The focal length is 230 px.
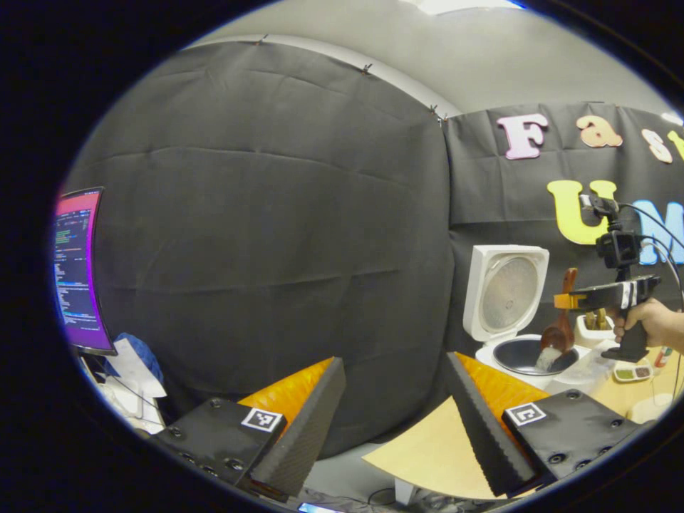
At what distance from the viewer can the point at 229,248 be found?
0.567m

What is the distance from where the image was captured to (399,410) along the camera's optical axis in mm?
886

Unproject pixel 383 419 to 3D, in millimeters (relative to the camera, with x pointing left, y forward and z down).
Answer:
(-148, 834, 909)

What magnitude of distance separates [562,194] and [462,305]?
0.798 meters

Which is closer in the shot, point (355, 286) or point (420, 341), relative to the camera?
point (355, 286)

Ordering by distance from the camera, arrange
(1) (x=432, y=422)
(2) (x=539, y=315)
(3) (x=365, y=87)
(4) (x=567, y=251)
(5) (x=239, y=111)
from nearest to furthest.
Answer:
(1) (x=432, y=422)
(5) (x=239, y=111)
(4) (x=567, y=251)
(2) (x=539, y=315)
(3) (x=365, y=87)

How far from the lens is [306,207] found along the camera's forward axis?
68.2 centimetres

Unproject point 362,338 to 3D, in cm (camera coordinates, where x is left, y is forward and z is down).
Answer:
(-6.6, 80.4, 34.8)

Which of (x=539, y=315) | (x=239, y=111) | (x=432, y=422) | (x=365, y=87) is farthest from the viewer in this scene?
(x=365, y=87)

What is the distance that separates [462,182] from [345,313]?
3.209ft

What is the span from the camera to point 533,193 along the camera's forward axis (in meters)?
0.726

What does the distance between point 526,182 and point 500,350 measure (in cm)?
89.9

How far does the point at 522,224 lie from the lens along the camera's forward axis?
30.19 inches

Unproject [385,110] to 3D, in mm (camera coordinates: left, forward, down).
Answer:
(-166, 878, -811)

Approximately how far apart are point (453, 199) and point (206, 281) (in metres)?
1.184

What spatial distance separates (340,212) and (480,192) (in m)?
0.756

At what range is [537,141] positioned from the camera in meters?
0.684

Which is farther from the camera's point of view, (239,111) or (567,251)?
(567,251)

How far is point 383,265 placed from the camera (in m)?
0.861

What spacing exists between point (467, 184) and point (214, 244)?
1.177m

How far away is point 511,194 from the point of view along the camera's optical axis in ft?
2.685

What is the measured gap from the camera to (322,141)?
27.50 inches

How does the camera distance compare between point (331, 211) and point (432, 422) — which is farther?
point (331, 211)
